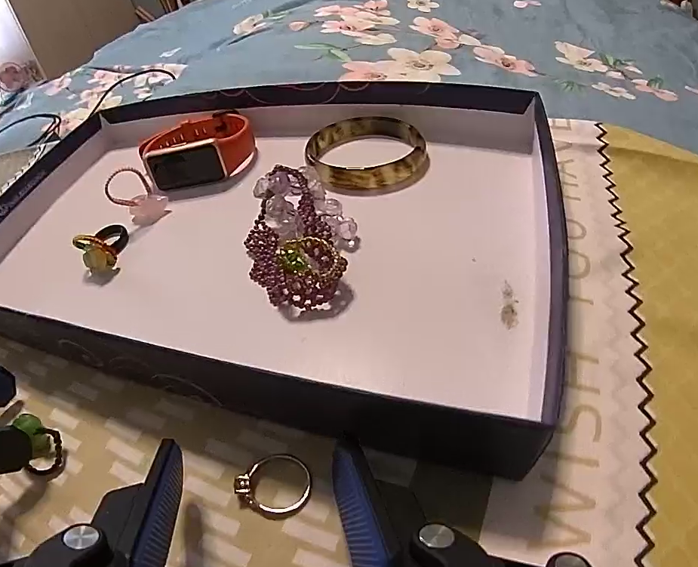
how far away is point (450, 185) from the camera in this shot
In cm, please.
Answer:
21.3 cm
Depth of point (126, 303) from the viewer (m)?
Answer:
0.184 m
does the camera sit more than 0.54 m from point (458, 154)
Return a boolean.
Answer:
false
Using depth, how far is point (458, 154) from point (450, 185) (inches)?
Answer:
1.2 in
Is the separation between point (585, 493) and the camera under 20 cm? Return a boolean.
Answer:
true
